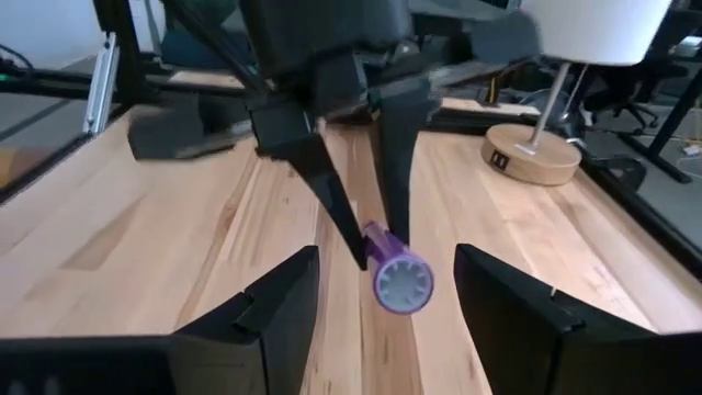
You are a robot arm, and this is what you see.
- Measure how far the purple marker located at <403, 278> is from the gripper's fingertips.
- 0.7cm.
